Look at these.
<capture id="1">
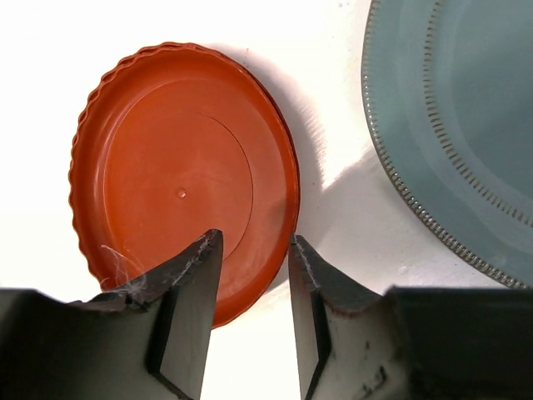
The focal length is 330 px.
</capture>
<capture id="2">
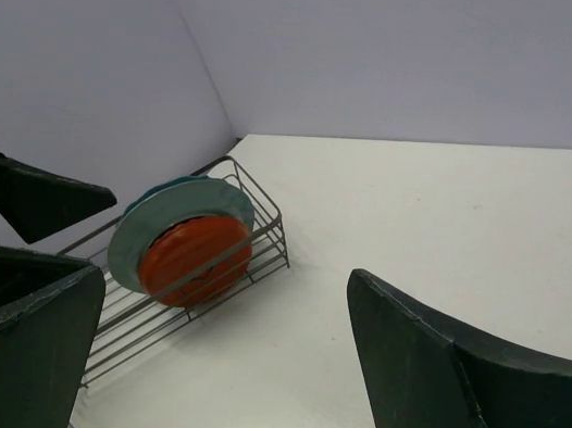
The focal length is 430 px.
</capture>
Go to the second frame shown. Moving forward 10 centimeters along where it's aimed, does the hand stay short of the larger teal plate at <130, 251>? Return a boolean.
true

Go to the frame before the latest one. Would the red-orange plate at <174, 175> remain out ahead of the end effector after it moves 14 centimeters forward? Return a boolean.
false

